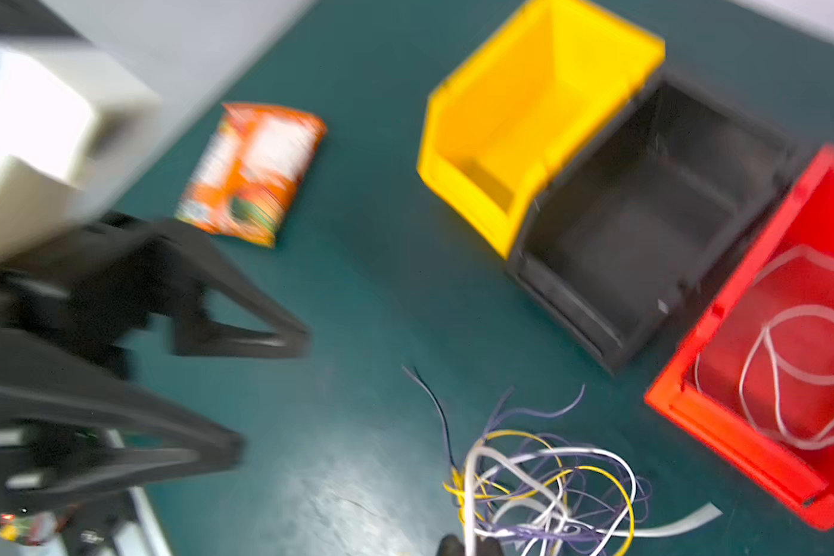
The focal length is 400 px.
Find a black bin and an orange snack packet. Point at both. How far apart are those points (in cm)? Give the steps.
Black bin: pixel (681, 171), depth: about 35.2 cm
Orange snack packet: pixel (255, 159), depth: about 44.5 cm
Offset across the image: about 42.4 cm
Depth offset = 44.5 - 35.2 = 9.3 cm
Distance = sqrt(offset across the image^2 + depth offset^2) = sqrt(42.4^2 + 9.3^2) = 43.4 cm
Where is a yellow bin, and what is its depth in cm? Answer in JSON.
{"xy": [534, 95], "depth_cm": 38.4}
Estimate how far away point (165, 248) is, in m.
0.17
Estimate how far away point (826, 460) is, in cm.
26.4
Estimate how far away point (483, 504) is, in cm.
31.4
